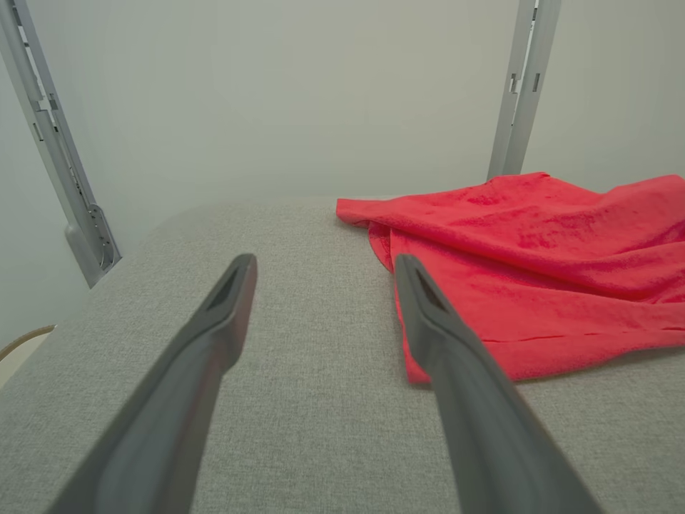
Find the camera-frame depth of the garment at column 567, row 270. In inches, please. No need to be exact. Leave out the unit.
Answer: 12
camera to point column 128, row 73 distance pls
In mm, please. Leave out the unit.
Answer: 671
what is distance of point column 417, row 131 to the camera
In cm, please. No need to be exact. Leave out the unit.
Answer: 76
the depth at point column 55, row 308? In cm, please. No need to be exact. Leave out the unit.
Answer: 67
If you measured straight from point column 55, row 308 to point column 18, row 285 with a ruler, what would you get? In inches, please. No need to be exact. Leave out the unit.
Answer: 4
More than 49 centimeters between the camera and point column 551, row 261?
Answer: no
